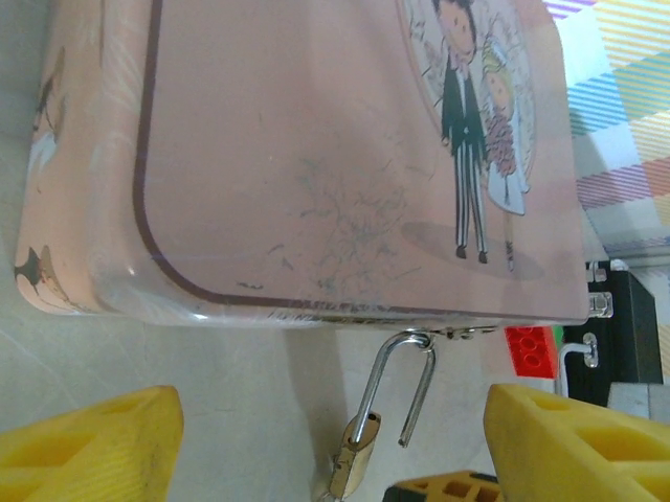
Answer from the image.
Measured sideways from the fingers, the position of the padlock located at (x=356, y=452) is one centimetre to the right.
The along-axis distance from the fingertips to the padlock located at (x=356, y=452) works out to five centimetres.
